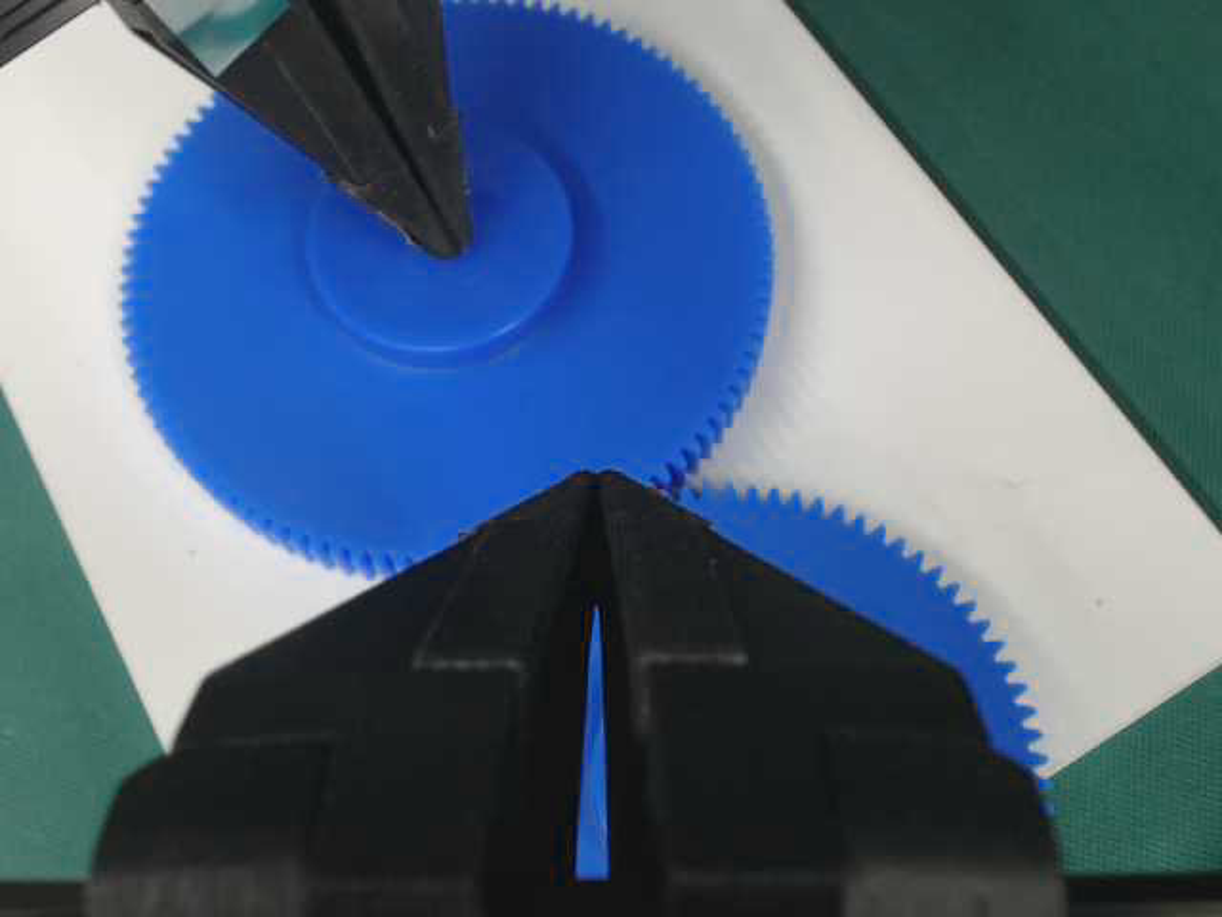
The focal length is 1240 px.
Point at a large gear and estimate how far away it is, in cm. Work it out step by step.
Position in the image: (367, 392)
Endpoints: (136, 373), (758, 187)
Size in pixels = sqrt((758 - 136)^2 + (373 - 187)^2) = 649 px
Real size: about 15.2 cm
Depth = focal length * real size / size in pixels = 1240 * 15.2 / 649 = 29.0 cm
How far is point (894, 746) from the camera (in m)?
0.077
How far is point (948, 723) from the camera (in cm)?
8.0
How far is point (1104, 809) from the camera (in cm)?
26.2
